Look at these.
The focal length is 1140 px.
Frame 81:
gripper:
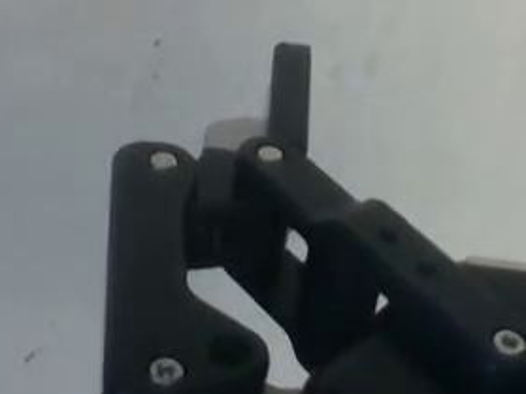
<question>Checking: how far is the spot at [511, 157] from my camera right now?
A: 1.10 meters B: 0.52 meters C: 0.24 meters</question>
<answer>B</answer>
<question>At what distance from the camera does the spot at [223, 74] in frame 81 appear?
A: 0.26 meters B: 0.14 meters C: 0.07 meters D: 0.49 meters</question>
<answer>D</answer>
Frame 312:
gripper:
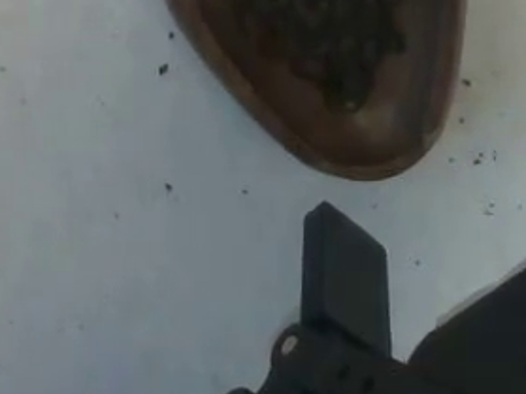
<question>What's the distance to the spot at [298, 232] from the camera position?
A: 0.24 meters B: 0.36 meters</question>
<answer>B</answer>
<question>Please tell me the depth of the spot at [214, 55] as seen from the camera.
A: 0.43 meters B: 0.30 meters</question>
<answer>B</answer>
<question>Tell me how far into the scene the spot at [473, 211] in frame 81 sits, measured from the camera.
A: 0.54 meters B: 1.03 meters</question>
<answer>A</answer>
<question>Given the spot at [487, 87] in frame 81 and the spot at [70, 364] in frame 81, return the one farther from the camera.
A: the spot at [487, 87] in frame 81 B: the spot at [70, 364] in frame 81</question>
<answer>B</answer>
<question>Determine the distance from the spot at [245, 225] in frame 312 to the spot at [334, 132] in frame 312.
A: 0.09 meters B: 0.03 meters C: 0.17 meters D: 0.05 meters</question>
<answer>D</answer>
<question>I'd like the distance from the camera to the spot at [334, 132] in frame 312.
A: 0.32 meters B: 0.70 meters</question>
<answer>A</answer>
